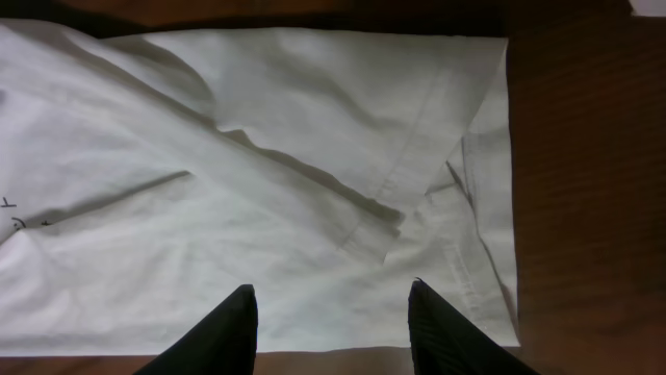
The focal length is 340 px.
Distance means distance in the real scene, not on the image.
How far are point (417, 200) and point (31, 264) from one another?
285 millimetres

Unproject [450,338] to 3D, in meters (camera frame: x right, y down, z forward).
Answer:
(0.023, 0.029, 0.065)

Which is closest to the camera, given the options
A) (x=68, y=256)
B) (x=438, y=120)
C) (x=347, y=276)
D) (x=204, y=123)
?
(x=438, y=120)

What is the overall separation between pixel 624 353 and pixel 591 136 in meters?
0.129

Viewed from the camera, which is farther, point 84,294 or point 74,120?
point 84,294

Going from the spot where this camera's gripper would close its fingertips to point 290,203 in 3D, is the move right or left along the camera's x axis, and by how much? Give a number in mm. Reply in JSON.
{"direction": "left", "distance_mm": 21}

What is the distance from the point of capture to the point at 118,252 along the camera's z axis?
0.748 feet

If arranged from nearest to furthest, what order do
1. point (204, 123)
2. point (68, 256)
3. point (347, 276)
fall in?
point (204, 123) < point (347, 276) < point (68, 256)

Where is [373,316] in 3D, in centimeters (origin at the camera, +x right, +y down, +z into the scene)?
(2.6, 8.0, 20.6)

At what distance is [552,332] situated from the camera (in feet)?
0.614

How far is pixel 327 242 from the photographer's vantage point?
0.178 metres

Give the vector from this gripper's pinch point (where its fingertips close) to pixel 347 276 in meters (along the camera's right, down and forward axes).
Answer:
(0.010, 0.018, 0.103)

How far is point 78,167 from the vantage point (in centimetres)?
20.6

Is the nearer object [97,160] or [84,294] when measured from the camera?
[97,160]

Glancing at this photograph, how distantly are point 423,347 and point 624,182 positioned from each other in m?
0.133

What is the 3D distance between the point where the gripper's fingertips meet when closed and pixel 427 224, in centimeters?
9.4

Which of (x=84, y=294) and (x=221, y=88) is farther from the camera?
(x=84, y=294)

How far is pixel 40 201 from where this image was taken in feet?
0.735

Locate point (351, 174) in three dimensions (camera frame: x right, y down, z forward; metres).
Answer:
(0.011, -0.006, 0.172)

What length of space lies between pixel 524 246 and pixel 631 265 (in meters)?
0.049

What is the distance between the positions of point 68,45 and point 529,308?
283mm

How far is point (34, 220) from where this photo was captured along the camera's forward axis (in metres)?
0.233

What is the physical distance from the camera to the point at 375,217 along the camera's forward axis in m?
0.176

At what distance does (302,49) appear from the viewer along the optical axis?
152 mm

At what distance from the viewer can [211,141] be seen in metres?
0.180

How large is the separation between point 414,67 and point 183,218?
0.156 meters

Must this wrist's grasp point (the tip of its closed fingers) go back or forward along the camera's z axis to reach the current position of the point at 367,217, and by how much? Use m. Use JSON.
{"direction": "forward", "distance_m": 0.081}
